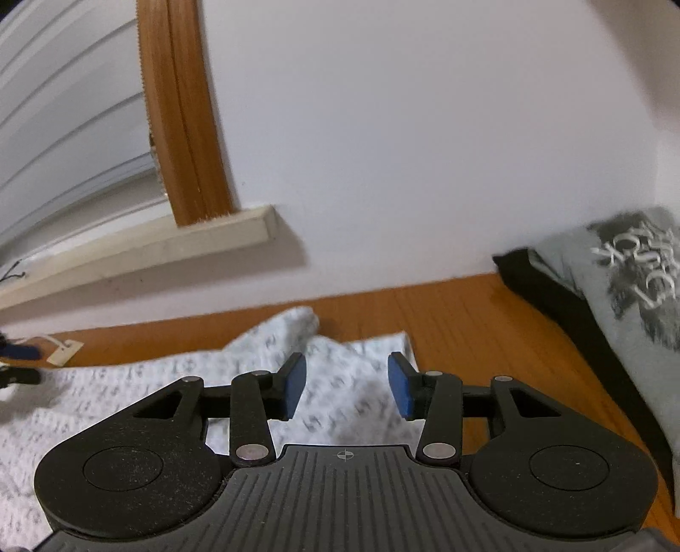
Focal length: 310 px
1. How far is the spot at (596,294) from where the picture was taken?
Around 21.3 cm.
2. Could you work out the distance between the spot at (596,294) and the spot at (304,252)?
~29.0 cm
3. how much behind the spot at (567,364) is the spot at (304,252)
About 12.9 cm further away.
4. I'd like the distance from the camera to the spot at (195,99).
Maybe 24.4 cm.
5. Measure how far the spot at (195,99) and the spot at (292,237) are from each other.
Looks like 17.6 cm.
6. The spot at (579,70) — depth?
It's 23.6 cm away.
7. Distance, the spot at (567,364) to the spot at (579,70)?
approx 33.3 cm
